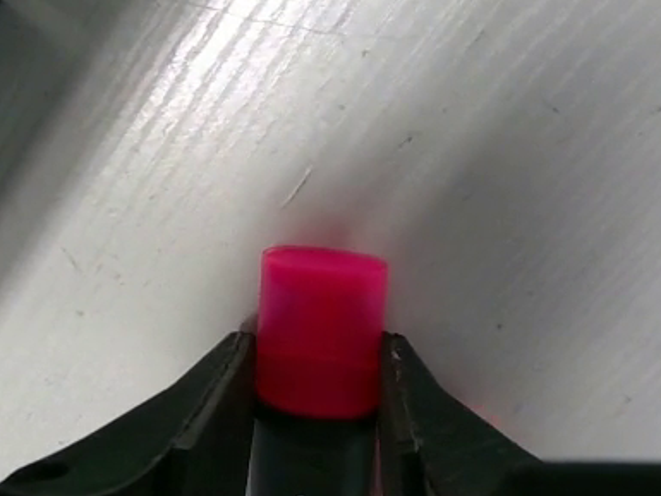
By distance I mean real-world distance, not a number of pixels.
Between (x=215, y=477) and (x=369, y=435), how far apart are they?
0.055 meters

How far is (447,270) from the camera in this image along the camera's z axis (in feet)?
0.475

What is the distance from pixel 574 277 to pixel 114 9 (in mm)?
108

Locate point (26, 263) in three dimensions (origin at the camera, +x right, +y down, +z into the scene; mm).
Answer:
(-66, 3, 146)

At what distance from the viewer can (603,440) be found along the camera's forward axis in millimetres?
156

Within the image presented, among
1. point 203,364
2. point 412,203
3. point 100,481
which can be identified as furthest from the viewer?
point 412,203

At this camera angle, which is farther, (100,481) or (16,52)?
(16,52)

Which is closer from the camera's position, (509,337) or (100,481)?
(100,481)

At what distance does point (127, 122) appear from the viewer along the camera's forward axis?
5.41 inches

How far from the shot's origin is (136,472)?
0.072 m

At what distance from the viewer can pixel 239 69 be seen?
13.4cm

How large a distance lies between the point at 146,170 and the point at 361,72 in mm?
48

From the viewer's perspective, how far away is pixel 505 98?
0.134 meters

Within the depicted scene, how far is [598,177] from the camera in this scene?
5.45 inches

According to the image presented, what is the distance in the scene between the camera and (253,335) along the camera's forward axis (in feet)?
0.463

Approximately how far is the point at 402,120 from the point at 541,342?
5.8 cm

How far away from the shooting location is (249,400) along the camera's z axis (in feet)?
0.392

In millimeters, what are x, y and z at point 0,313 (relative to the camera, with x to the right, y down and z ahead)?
(-73, 15, 150)

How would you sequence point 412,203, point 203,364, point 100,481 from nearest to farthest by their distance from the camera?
1. point 100,481
2. point 203,364
3. point 412,203

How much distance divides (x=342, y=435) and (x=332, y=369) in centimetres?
1.4

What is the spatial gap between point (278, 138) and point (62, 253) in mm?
53

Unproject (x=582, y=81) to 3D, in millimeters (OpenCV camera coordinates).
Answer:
(50, -33, 133)

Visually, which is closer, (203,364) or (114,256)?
(203,364)
